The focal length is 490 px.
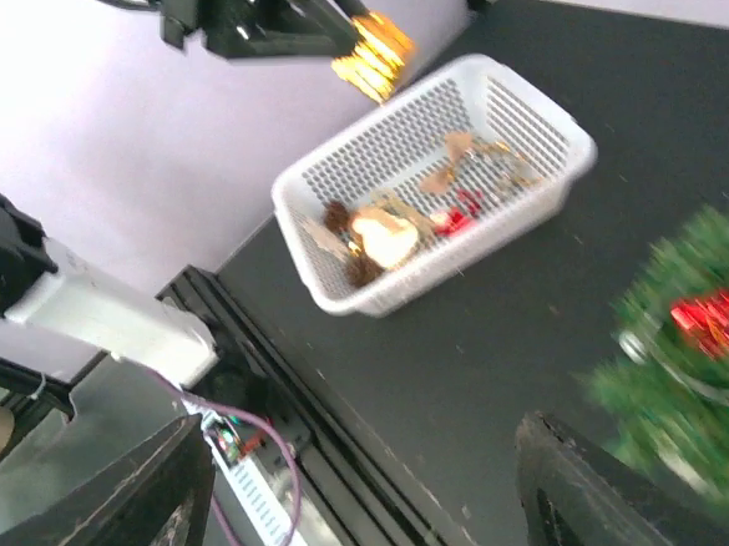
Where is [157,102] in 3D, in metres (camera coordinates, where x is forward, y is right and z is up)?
(0.666, -0.288, 0.237)

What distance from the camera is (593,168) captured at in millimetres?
617

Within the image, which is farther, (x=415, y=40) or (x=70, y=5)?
(x=415, y=40)

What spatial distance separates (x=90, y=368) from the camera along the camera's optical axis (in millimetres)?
792

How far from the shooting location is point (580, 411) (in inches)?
19.05

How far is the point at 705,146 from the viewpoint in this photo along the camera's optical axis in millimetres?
574

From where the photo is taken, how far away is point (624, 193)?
0.583 metres

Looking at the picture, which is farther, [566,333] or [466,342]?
[466,342]

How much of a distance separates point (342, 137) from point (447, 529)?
495mm

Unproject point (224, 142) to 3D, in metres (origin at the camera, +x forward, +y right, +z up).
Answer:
(0.758, -0.219, 0.205)

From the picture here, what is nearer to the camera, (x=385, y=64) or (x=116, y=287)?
(x=385, y=64)

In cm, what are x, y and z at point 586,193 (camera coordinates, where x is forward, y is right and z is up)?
(60.4, 27.2, 9.7)

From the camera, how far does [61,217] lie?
2.164ft

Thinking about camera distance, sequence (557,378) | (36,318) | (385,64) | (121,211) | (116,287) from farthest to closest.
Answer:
(121,211) > (557,378) > (116,287) > (36,318) > (385,64)

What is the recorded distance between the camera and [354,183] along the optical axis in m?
0.717

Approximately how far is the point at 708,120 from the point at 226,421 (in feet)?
2.287

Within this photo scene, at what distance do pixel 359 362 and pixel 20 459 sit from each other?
0.594 meters

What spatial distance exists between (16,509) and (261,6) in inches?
31.98

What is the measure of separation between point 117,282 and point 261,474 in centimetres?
29.0

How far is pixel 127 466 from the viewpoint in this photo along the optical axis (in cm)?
6.9

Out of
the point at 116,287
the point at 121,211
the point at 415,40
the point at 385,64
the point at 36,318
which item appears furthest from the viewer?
the point at 415,40

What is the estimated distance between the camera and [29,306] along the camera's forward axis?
0.355 meters

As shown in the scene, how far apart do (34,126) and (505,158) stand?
0.608 meters
